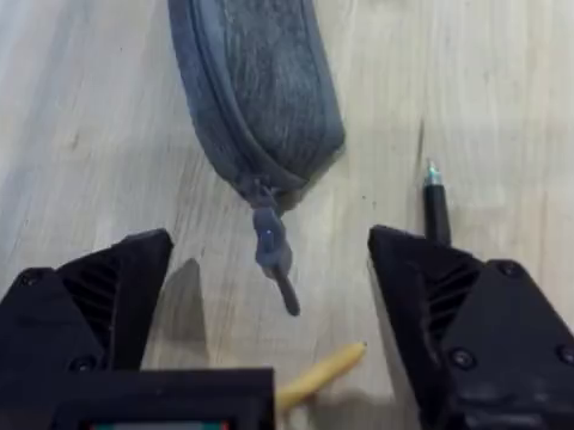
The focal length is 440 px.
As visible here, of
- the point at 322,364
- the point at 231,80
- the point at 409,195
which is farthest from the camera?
the point at 409,195

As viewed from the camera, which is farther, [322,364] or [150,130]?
[150,130]

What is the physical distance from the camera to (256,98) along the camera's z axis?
7.55 inches

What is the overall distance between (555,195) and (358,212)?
0.104 meters

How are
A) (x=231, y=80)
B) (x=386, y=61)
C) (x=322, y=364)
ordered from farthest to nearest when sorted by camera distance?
1. (x=386, y=61)
2. (x=322, y=364)
3. (x=231, y=80)

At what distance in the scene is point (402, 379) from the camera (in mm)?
221

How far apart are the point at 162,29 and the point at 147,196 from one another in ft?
0.389

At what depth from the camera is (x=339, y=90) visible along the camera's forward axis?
10.48 inches

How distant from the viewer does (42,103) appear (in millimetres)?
282

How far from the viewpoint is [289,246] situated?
242mm

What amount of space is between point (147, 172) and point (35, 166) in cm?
7.5

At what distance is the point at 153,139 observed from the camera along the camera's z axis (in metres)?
0.268

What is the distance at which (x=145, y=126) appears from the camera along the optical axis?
271mm

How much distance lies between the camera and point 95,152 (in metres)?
0.269

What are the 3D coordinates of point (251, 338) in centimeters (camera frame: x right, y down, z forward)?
(-1.9, 6.5, 23.1)

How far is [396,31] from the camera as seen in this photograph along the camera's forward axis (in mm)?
274

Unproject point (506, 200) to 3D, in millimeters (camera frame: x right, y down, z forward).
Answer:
(118, -8, 241)

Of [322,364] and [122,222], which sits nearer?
[322,364]

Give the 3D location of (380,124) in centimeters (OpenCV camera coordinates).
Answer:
(5.5, -5.3, 25.8)

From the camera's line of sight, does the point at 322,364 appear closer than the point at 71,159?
Yes

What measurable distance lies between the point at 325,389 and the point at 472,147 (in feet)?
0.507

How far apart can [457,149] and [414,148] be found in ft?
0.077

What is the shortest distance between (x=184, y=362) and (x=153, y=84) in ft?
0.567
